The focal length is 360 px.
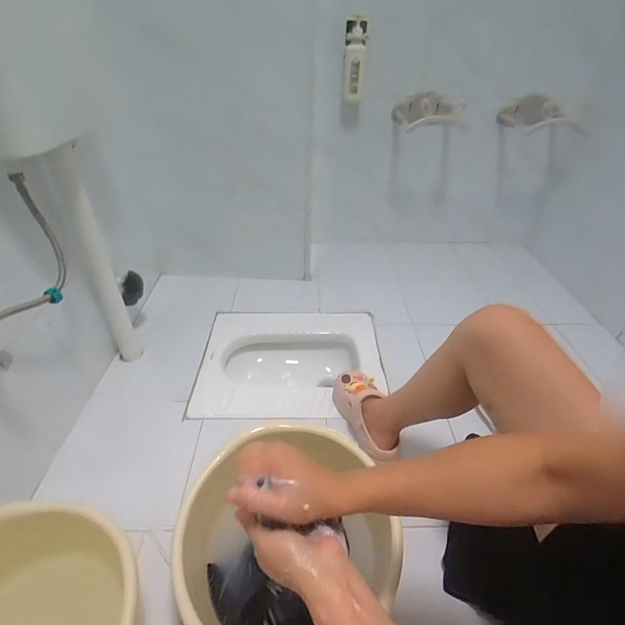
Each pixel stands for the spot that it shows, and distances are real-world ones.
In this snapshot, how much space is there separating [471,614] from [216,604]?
1.381 ft

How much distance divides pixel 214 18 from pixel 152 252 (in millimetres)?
860

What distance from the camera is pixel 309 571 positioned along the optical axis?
31.6 cm

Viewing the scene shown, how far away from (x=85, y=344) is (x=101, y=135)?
3.444ft

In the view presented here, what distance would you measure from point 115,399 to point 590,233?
1.995m

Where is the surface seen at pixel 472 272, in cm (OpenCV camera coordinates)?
(83.3, -20.7, 185.2)

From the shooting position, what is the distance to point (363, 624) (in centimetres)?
28.3

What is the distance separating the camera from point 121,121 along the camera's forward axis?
4.651 ft

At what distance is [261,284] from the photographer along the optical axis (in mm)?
1631

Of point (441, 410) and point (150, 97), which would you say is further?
point (150, 97)

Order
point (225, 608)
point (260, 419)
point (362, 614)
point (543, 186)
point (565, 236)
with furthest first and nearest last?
point (565, 236) > point (543, 186) > point (260, 419) > point (225, 608) > point (362, 614)

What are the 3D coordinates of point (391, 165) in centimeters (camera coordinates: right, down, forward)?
(33.0, -61.6, 148.9)

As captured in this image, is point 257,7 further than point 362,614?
Yes

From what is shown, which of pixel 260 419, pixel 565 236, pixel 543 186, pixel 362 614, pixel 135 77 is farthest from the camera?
pixel 565 236

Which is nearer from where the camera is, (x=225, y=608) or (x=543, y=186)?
(x=225, y=608)

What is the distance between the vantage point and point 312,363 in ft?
3.893

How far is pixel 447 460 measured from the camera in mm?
334

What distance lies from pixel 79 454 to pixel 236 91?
1.137 metres

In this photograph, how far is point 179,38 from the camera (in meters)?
1.099

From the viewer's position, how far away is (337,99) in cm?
124.3

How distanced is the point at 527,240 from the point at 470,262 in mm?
261

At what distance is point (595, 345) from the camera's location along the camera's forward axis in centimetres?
126.4

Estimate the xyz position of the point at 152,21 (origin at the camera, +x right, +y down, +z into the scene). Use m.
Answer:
(-0.482, -0.874, 1.075)
